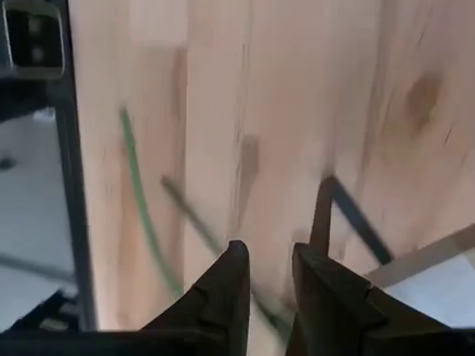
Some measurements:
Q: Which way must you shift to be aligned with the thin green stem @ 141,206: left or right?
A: left
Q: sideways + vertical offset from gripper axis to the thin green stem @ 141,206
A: Left: 9.6cm, down: 5.5cm.
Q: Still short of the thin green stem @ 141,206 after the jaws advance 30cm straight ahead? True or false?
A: False.
